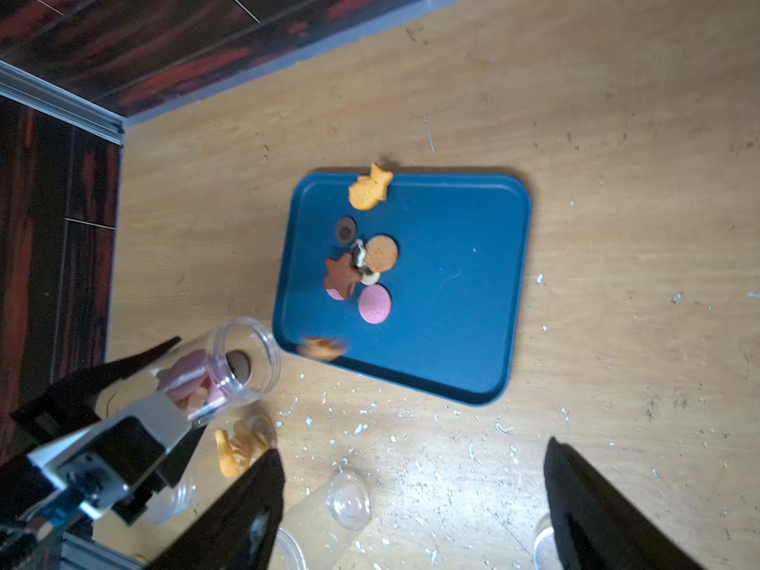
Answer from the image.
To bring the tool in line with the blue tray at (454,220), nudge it right.
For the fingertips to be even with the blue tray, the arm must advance 28cm.
